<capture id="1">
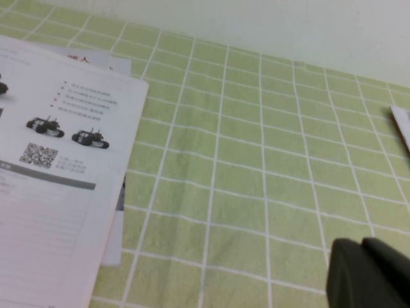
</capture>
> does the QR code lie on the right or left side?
left
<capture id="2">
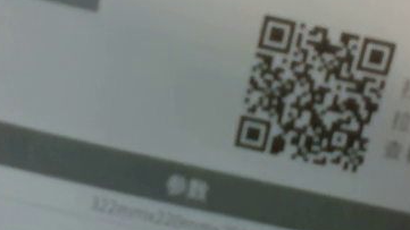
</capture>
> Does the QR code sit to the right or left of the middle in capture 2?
right
